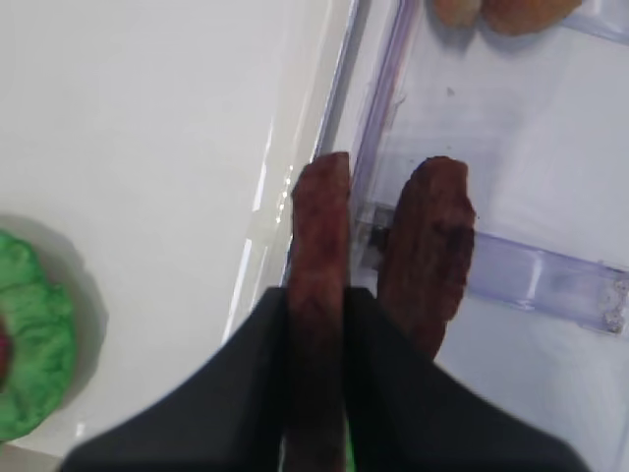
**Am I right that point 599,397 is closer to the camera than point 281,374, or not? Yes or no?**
no

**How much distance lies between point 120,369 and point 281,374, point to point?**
around 198 mm

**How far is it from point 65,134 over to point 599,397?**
around 319 mm

